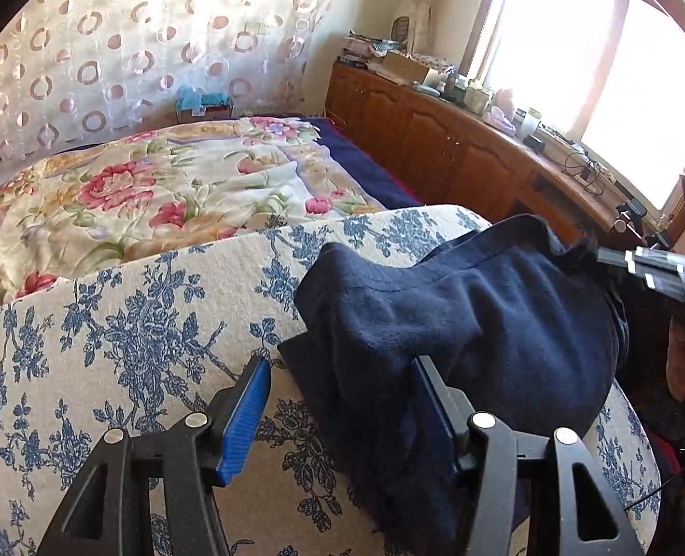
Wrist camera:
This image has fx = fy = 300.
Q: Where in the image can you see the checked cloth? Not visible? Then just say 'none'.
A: none
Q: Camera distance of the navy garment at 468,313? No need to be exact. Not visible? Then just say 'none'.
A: 138 mm
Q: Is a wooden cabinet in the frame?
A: Yes
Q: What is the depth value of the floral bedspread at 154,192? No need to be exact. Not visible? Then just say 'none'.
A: 624 mm
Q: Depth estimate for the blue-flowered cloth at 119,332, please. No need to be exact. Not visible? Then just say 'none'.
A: 138 mm
